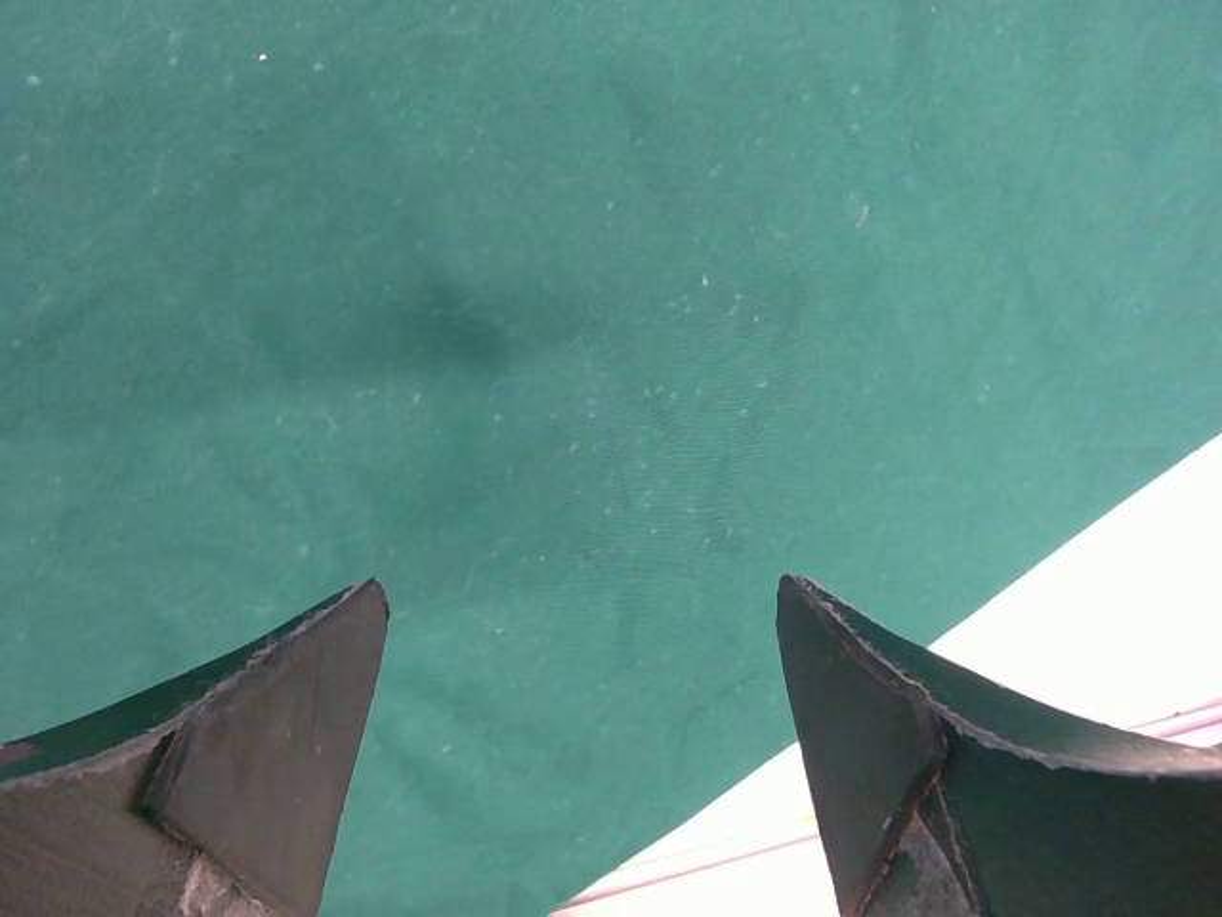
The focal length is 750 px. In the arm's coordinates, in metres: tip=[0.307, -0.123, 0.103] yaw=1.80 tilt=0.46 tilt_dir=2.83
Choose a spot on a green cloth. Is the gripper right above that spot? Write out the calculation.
Green cloth: pixel (575, 319)
Going straight down, the gripper lands at: (519, 422)
Offset right in the picture ~ 0.017 m
Offset up in the picture ~ 0.031 m
Picture right, in the arm's axes = (cos(yaw), sin(yaw)) = (cos(1.80), sin(1.80)) = (-0.227, 0.974)
Picture up, in the arm's axes = (-sin(yaw), cos(yaw)) = (-0.974, -0.227)
Move = offset right * picture right + offset up * picture up = 0.017 * (-0.227, 0.974) + 0.031 * (-0.974, -0.227) = (-0.034, 0.010) m
Goal = tip + move = (0.307, -0.123) + (-0.034, 0.010) = (0.273, -0.113) m
Distance to move = sqrt((-0.034)**2 + 0.010**2) = 0.035 m
Lined up (within 0.02 m)? 0.035 >= 0.02, so no
